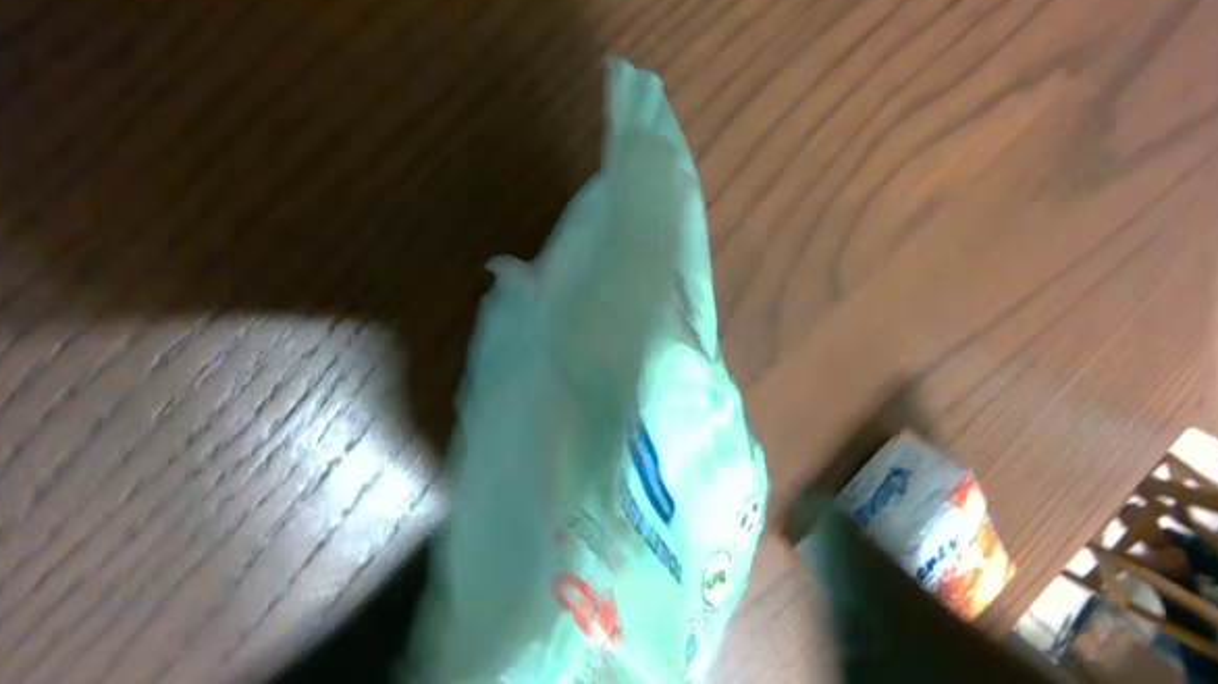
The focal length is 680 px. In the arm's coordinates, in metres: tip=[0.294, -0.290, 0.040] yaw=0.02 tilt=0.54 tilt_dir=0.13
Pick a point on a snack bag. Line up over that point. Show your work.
Snack bag: at (913, 497)
Where the gripper would land: (502, 405)
Offset right in the picture ≈ 0.112 m
Offset up in the picture ≈ -0.052 m
Picture right, in the arm's axes = (cos(yaw), sin(yaw)) = (cos(0.02), sin(0.02)) = (1.000, 0.020)
Picture up, in the arm's axes = (-sin(yaw), cos(yaw)) = (-0.020, 1.000)
Move = offset right × picture right + offset up × picture up = 0.112 × (1.000, 0.020) + (-0.052) × (-0.020, 1.000) = (0.113, -0.050) m
Target = tip + move = (0.294, -0.290) + (0.113, -0.050) = (0.407, -0.340) m
Length of the move = √(0.113² + (-0.050)²) = 0.124 m
Lined up before moving (within 0.02 m)? 0.124 ≥ 0.02, so no
